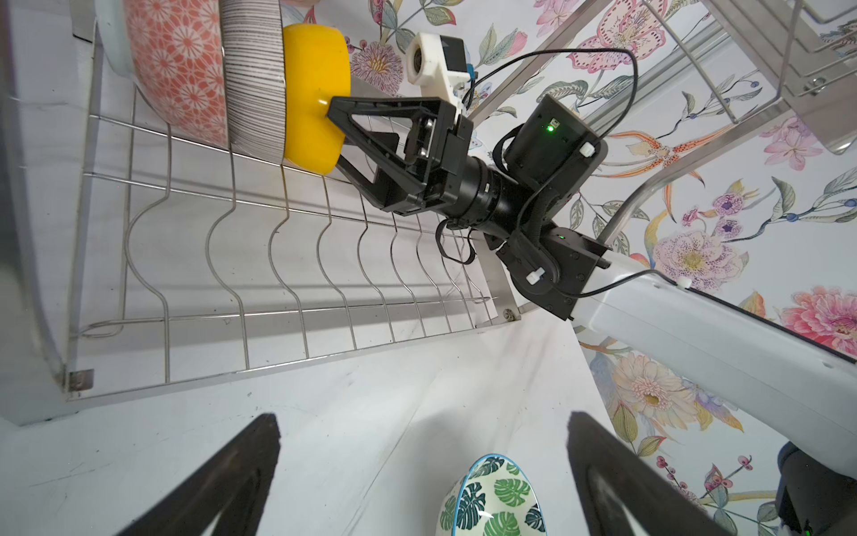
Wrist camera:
* **the yellow bowl @ (310, 93) side relative to gripper (left/right):** Left.
* **Wrist camera up/down from the gripper axis toward the yellow bowl @ (310, 93):** Up.
